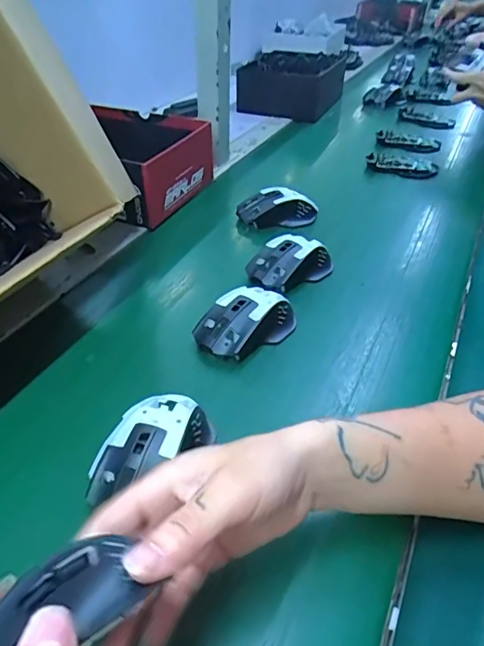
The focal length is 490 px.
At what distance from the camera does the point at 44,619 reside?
0.172 meters

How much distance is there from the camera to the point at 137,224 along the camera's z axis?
0.654m

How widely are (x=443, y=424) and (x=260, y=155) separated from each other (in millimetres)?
680

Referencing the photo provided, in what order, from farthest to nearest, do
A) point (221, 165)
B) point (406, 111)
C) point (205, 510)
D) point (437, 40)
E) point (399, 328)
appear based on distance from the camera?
point (437, 40)
point (406, 111)
point (221, 165)
point (399, 328)
point (205, 510)

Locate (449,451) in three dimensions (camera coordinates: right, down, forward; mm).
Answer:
(127, 79, 298)

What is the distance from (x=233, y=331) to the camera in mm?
452

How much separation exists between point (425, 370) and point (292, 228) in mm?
280

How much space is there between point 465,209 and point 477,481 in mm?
654

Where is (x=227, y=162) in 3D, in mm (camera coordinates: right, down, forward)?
(-24, -275, 833)

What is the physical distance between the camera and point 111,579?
0.201 meters

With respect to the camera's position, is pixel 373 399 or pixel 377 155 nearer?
pixel 373 399

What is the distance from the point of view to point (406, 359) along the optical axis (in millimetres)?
471

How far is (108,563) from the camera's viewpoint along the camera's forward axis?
20.7cm

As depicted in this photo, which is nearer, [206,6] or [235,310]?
[235,310]

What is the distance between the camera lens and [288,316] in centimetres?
49.2

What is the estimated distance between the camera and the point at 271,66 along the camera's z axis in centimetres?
101.7

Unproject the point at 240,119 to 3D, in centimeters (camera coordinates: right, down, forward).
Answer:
(-0.3, -42.4, 101.2)

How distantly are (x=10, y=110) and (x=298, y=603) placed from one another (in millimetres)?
466

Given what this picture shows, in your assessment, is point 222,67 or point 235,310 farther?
point 222,67

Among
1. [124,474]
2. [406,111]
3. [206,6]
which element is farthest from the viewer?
[406,111]

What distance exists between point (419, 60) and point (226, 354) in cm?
138.8

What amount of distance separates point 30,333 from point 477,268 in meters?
0.535

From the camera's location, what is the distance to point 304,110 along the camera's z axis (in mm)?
1009
